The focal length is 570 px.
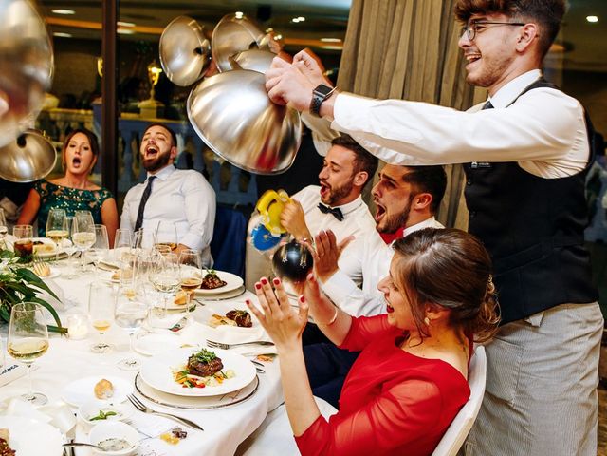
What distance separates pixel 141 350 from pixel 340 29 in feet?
8.68

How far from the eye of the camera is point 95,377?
4.14 feet

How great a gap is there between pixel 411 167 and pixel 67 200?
2.18 meters

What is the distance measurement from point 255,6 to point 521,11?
272 centimetres

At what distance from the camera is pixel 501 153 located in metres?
1.29

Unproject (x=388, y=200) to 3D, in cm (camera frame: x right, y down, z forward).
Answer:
(31, -10, 208)

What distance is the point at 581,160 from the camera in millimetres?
1435

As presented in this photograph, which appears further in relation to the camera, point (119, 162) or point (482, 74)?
point (119, 162)

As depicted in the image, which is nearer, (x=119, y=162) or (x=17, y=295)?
(x=17, y=295)

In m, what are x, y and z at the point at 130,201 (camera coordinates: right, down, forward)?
(-1.05, -0.16, 3.47)

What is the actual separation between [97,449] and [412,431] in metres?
0.57

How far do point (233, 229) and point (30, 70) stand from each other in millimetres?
2491

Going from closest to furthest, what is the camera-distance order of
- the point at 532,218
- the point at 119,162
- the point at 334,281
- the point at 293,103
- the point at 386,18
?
the point at 293,103, the point at 532,218, the point at 334,281, the point at 386,18, the point at 119,162

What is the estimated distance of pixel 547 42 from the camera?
57.7 inches

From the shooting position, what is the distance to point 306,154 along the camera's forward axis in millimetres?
3322

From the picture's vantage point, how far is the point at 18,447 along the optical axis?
98cm

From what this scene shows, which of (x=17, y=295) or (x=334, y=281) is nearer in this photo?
(x=17, y=295)

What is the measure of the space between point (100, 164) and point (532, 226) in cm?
329

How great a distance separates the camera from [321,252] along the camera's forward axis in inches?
66.8

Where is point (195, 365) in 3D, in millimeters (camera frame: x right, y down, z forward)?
(-251, 320, 1336)

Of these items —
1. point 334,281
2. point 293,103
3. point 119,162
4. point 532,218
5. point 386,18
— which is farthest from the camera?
point 119,162

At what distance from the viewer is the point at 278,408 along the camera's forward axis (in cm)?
163

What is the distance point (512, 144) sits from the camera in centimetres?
128
